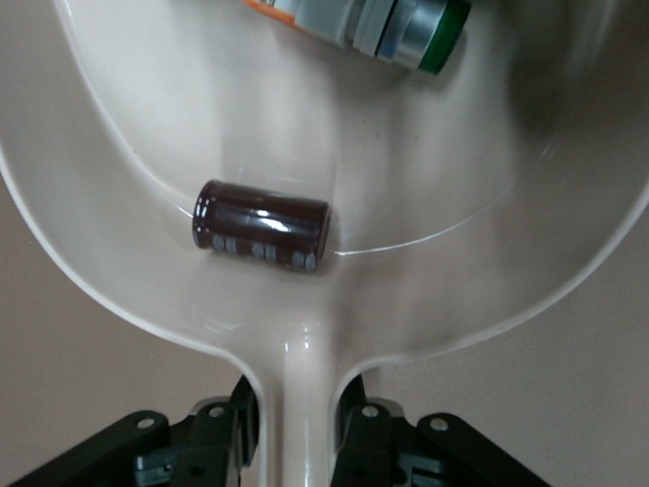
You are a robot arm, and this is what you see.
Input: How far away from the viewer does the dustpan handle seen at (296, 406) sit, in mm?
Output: 135 mm
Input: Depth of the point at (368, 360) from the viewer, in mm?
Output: 135 mm
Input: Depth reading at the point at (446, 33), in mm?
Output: 135 mm
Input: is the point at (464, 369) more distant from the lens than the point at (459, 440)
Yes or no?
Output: Yes
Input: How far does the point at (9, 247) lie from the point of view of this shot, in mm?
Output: 209 mm
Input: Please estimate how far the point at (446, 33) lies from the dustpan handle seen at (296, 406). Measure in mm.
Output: 139 mm
